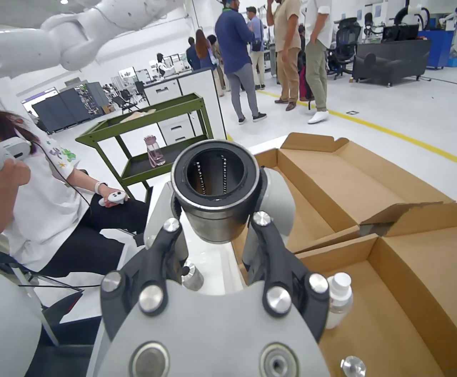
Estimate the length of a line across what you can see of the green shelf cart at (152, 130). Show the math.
True size ≈ 69.6 cm
Opposite edges: (110, 171), (191, 93)
Apparent size = √((191 − 110)² + (171 − 93)²) = 112 px
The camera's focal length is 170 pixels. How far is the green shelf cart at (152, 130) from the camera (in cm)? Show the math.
Depth = focal length × true size ÷ apparent size = 170 × 69.6 ÷ 112 = 105.6 cm
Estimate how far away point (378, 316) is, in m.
0.216
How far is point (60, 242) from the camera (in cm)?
60.2
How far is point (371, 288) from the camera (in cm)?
24.4
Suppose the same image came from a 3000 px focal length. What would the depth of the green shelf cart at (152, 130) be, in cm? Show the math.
Depth = focal length × true size ÷ apparent size = 3000 × 69.6 ÷ 112 = 1864.3 cm
